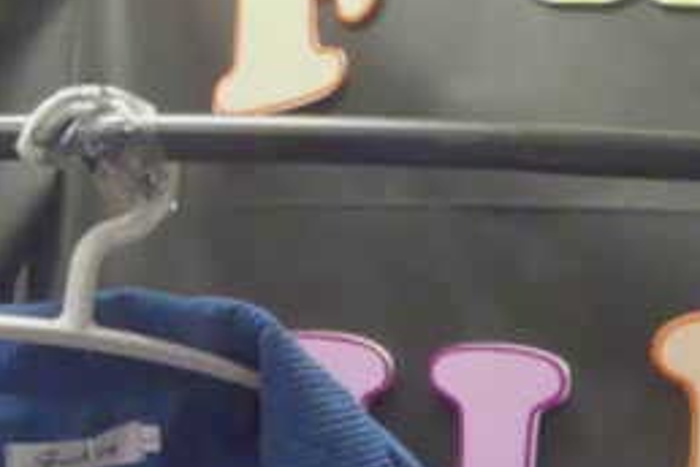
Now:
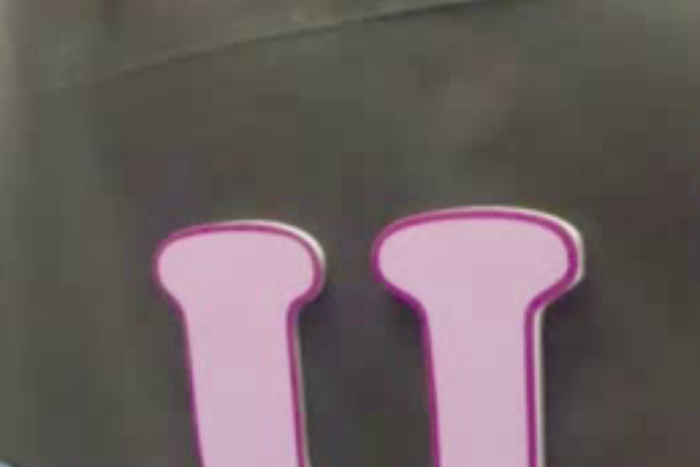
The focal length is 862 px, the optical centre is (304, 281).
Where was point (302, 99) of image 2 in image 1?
[389, 255]
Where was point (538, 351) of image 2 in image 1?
[535, 441]
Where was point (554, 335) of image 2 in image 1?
[547, 431]
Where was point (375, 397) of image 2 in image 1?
[421, 462]
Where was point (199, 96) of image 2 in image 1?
[309, 239]
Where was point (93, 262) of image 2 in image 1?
hidden
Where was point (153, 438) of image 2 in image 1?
out of view
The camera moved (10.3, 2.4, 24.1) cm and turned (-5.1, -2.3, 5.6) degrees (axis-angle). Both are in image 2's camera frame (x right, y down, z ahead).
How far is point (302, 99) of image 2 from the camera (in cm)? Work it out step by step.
Match in image 1: (389, 255)
Lens distortion: too large to triangulate
Estimated depth: about 52.6 cm
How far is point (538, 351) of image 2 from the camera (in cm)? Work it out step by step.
Match in image 1: (535, 441)
Lens distortion: too large to triangulate
Estimated depth: about 42.8 cm
